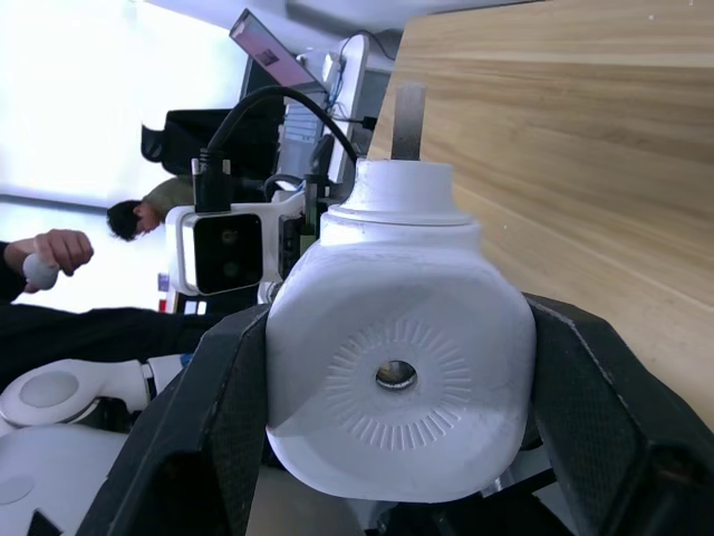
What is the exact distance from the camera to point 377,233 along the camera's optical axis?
0.088 metres

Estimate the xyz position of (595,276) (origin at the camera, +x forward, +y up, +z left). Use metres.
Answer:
(0.346, -0.004, -0.192)

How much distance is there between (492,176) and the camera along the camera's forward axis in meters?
0.462

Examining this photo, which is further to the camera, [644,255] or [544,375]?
[644,255]

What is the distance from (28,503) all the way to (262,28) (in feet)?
3.222

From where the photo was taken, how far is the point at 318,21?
936 mm

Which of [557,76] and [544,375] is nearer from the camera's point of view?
[544,375]

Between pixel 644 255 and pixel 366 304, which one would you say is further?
pixel 644 255

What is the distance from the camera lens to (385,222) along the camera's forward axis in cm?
8.8

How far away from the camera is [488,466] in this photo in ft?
0.301

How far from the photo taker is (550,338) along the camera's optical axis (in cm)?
8.5

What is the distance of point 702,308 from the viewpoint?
0.276 m

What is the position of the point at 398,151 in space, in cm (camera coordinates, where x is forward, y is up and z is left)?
(10.3, 2.8, -1.0)

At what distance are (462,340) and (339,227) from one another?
0.034 meters

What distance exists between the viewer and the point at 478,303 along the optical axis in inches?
3.30

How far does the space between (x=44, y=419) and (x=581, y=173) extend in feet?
1.545

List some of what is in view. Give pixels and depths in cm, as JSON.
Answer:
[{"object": "person", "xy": [67, 260], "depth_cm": 86.7}]

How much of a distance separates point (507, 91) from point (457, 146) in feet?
0.284
